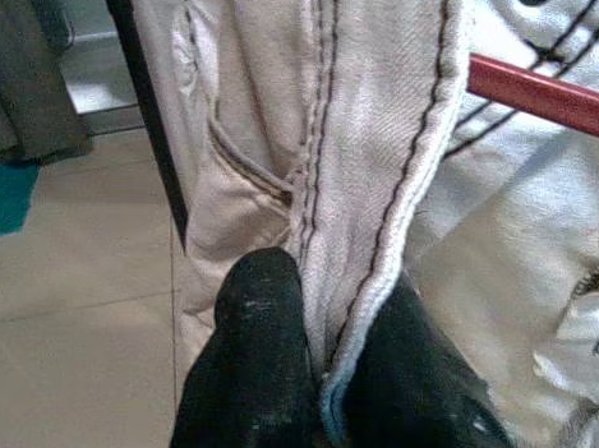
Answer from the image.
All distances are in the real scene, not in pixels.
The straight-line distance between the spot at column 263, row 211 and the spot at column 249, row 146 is 0.016 meters.
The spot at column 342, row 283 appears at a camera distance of 0.071 meters.
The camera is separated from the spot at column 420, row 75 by 0.070 meters.
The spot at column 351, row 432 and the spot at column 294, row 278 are 0.021 meters apart.
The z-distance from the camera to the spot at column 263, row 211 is 0.129 meters.
